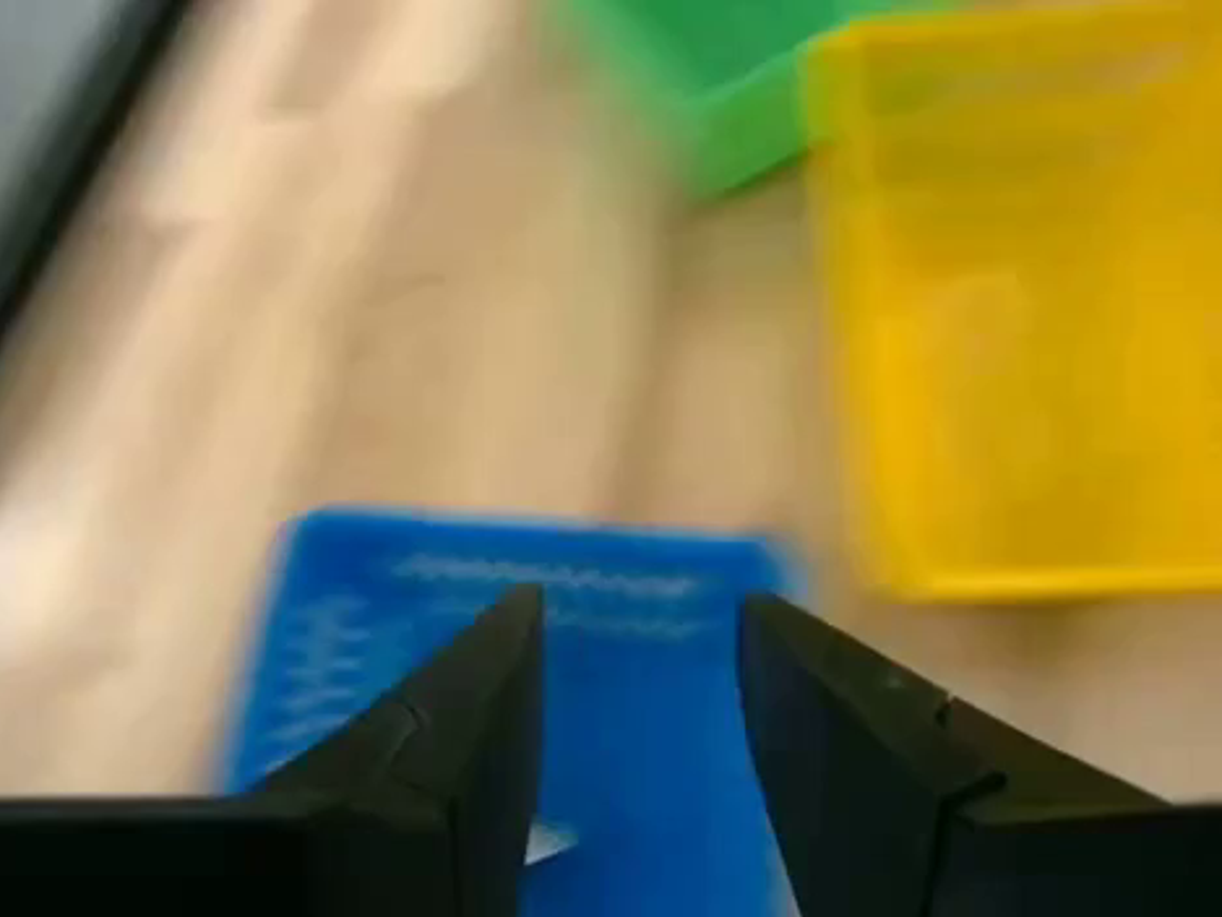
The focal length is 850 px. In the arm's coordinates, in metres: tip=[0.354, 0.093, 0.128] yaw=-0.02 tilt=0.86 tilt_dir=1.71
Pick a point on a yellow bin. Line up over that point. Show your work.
Yellow bin: at (1111, 313)
Going straight down, the gripper lands at: (688, 769)
Error right in the image ≈ 0.128 m
Error up in the image ≈ 0.118 m
Image right, in the arm's axes = (cos(yaw), sin(yaw)) = (cos(-0.02), sin(-0.02)) = (1.000, -0.020)
Image up, in the arm's axes = (-sin(yaw), cos(yaw)) = (0.020, 1.000)
Move = error right * image right + error up * image up = 0.128 * (1.000, -0.020) + 0.118 * (0.020, 1.000) = (0.130, 0.115) m
Target = tip + move = (0.354, 0.093) + (0.130, 0.115) = (0.484, 0.208) m
Length of the move = sqrt(0.130^2 + 0.115^2) = 0.174 m
Lined up before moving (within 0.02 m)? 0.174 >= 0.02, so no
